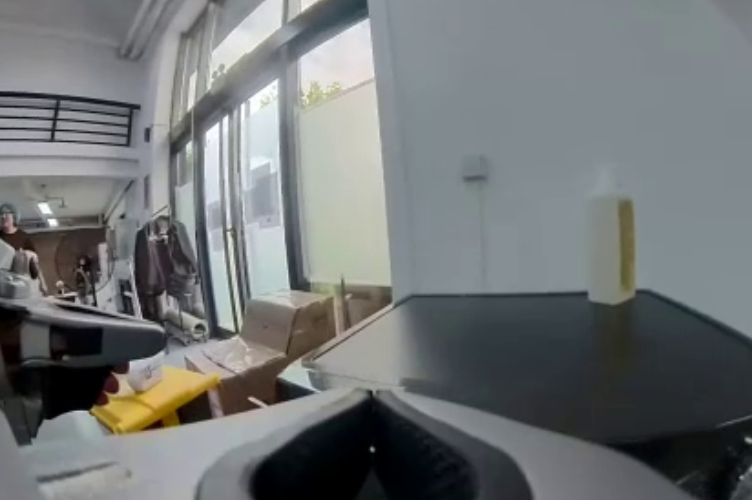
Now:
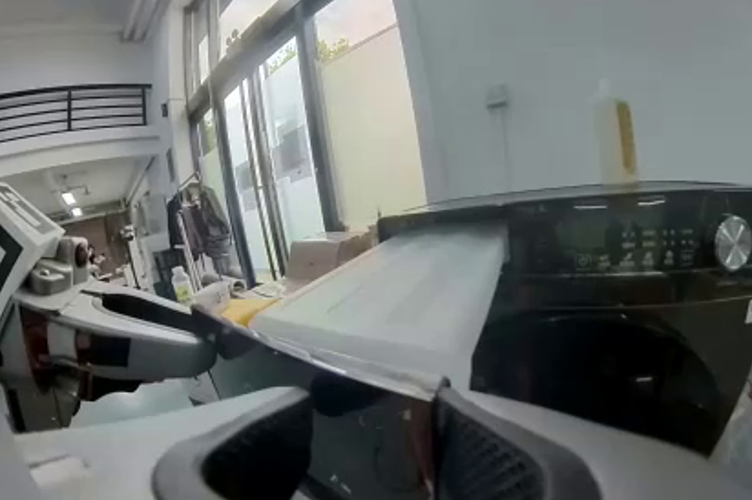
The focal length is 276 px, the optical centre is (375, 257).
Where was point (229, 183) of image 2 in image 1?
[200, 220]
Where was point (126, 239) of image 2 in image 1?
[92, 264]
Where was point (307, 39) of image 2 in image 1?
[289, 83]
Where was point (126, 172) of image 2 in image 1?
[106, 190]
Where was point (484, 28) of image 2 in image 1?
[467, 89]
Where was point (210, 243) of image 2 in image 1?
[173, 281]
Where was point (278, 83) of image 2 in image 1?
[257, 124]
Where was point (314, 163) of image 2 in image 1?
[284, 213]
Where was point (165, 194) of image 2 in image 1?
[138, 220]
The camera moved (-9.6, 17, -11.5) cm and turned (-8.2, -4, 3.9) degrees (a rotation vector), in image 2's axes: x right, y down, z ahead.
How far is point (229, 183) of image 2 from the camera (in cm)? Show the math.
In image 1: (200, 220)
Lens distortion: too large to triangulate
Estimated depth ≈ 291.0 cm
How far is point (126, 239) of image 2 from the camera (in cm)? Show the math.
In image 1: (92, 264)
Lens distortion: too large to triangulate
Estimated depth ≈ 297.1 cm
